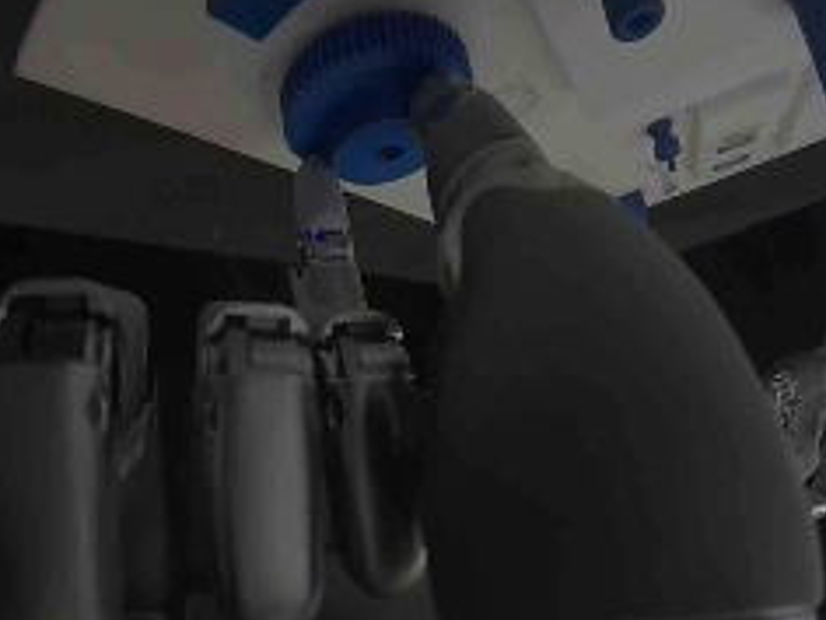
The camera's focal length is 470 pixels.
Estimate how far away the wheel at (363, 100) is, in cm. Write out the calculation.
Physical span ≈ 4.5 cm
Edge pixels: (330, 162), (411, 11)
Apparent span = √((411 − 330)² + (162 − 11)²) = 171 px
Distance = focal length × physical span ÷ apparent span = 470 × 4.5 ÷ 171 = 12.4 cm
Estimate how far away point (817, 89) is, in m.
0.19
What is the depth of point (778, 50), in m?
0.17
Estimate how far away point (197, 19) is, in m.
0.10
